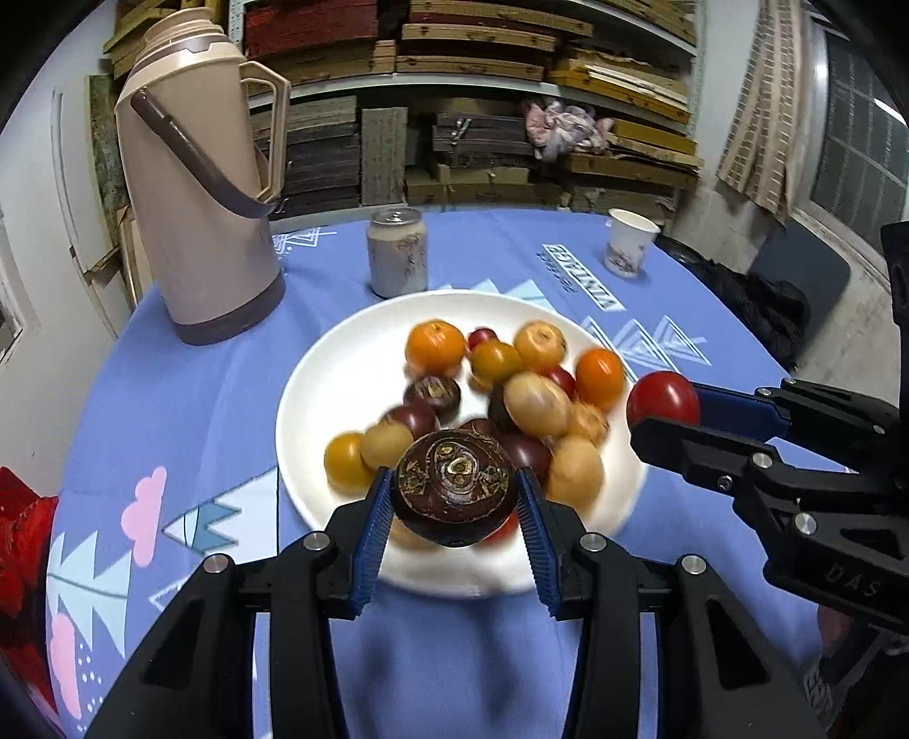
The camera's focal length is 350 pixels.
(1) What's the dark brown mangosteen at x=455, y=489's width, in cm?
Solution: 4
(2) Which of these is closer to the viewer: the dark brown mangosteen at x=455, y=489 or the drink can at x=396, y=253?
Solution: dark brown mangosteen
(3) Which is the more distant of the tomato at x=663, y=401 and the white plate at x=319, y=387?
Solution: white plate
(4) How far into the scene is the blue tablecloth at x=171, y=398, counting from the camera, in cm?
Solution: 26
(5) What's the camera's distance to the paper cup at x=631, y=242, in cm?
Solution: 40
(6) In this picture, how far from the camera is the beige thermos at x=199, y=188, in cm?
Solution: 21
